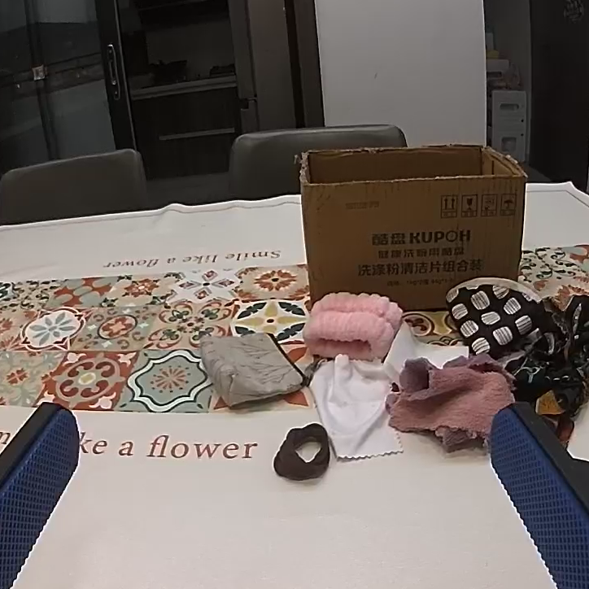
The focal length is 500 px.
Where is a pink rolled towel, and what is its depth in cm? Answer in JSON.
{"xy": [352, 325], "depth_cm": 45.3}
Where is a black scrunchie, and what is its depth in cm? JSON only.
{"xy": [302, 450], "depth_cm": 37.3}
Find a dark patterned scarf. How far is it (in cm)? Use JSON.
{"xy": [550, 341], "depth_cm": 39.3}
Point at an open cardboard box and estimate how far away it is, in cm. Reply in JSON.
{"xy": [412, 220], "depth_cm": 48.6}
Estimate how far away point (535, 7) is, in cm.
308.0
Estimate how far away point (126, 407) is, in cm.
43.4
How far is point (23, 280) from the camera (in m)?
0.72
